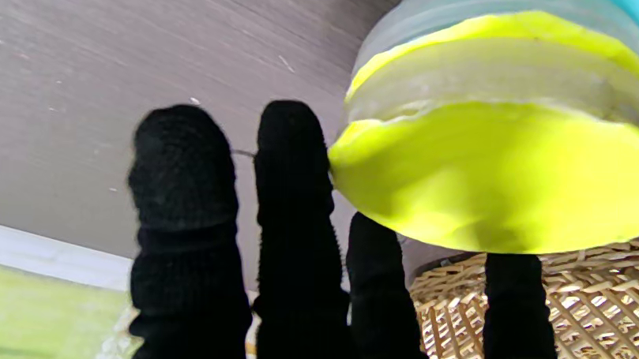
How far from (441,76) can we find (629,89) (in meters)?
0.039

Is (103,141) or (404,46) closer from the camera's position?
(404,46)

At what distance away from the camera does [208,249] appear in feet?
0.294

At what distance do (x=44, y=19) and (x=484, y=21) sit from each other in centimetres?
16.3

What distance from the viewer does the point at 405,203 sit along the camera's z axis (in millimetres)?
123

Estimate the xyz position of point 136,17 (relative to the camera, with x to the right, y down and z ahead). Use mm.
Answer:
(-64, -58, 158)

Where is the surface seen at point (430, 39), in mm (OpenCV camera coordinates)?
(25, -31, 93)

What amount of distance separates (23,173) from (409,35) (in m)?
0.335

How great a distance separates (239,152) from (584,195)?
17.4 cm

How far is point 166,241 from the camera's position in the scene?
3.45 inches

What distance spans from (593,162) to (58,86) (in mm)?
223

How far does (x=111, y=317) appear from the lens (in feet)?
1.721

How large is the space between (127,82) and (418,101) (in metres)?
0.154

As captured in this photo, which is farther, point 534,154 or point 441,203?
point 441,203

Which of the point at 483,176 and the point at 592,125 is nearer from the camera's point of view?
the point at 592,125

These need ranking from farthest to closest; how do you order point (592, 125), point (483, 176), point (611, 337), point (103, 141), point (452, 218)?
1. point (103, 141)
2. point (611, 337)
3. point (452, 218)
4. point (483, 176)
5. point (592, 125)

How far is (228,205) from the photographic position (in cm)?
8.9

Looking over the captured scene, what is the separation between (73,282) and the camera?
52.8 cm

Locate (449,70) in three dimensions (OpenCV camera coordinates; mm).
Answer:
(27, -23, 86)

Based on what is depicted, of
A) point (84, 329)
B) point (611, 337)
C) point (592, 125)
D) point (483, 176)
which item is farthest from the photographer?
point (84, 329)

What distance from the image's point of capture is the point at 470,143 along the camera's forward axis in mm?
92

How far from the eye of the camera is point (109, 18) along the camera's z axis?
0.162 meters

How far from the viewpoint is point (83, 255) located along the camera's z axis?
54.2 centimetres
